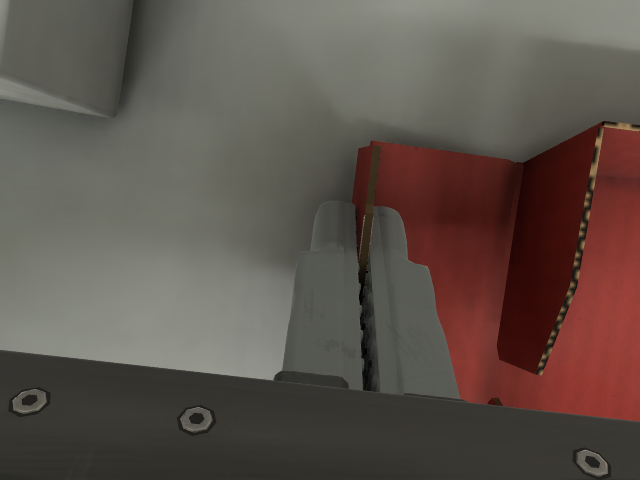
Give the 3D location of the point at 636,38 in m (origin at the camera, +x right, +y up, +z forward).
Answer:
(0.109, 0.069, 0.193)

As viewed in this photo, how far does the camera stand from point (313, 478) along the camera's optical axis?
65 mm

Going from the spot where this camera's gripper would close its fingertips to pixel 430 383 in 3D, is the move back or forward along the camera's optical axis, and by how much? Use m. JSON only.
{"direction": "back", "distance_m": 0.066}

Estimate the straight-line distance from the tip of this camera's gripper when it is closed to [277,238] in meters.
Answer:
0.041

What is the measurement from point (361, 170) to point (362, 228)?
0.096 ft

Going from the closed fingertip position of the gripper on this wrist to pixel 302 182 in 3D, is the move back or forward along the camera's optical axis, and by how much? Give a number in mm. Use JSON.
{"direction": "forward", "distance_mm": 31}

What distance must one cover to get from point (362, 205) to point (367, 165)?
10 mm

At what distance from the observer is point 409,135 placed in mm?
195

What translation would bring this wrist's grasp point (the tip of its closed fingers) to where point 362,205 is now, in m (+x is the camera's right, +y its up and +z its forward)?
(0.000, 0.007, -0.022)

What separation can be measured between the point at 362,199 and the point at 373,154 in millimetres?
15

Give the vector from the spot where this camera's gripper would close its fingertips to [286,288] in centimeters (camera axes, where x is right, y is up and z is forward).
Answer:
(-2.2, -1.9, 3.5)

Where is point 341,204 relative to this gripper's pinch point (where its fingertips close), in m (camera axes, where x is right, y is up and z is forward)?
(-0.004, 0.008, -0.009)

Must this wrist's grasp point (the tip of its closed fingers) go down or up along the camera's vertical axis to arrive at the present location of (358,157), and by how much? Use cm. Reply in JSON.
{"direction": "up", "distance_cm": 2.4}

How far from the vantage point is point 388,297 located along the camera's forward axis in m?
0.121

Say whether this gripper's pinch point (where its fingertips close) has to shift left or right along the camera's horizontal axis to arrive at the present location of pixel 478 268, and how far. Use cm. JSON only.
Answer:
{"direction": "right", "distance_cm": 4.5}

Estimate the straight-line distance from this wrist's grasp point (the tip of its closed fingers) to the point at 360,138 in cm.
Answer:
4.5

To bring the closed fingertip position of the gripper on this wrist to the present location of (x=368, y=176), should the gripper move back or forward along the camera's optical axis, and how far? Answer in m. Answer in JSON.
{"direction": "back", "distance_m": 0.029}

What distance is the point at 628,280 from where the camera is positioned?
19.9cm

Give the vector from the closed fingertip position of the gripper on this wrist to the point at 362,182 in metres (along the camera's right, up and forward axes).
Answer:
(0.001, 0.013, -0.014)

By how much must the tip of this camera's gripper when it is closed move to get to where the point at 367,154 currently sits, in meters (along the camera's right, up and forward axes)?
(0.002, 0.020, -0.019)
